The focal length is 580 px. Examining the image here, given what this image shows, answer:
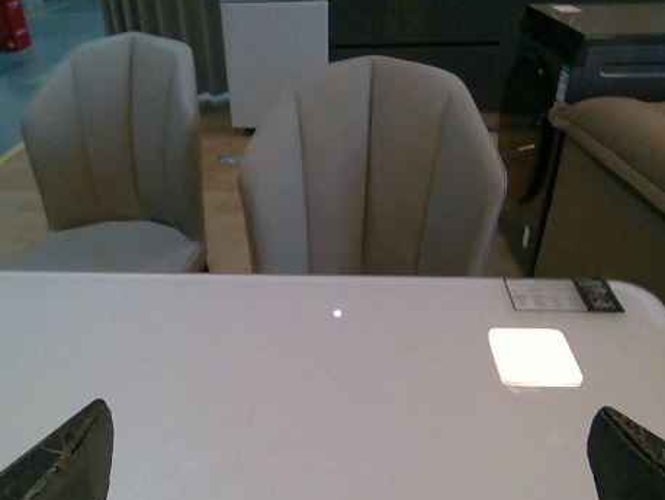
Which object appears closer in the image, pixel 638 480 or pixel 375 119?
pixel 638 480

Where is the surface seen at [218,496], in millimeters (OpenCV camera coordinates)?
(-101, 217, 490)

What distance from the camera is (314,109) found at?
1031 mm

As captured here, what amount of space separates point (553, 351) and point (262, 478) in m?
0.38

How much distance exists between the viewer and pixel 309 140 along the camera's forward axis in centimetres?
103.4

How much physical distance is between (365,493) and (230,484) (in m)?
0.12

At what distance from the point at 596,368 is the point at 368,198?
522 millimetres

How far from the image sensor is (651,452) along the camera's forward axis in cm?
8.6

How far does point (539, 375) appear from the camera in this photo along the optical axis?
64.8 centimetres

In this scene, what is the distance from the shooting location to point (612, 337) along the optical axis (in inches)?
28.12

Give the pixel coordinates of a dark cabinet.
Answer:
(622, 55)

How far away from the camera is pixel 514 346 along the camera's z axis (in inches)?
27.25

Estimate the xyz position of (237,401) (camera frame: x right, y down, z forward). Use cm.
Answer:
(-10.1, 16.1, 60.0)

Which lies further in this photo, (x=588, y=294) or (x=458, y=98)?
(x=458, y=98)

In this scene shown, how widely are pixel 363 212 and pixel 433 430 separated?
566mm

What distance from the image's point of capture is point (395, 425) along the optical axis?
576 mm

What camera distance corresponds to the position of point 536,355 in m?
0.68

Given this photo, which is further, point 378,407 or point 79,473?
point 378,407
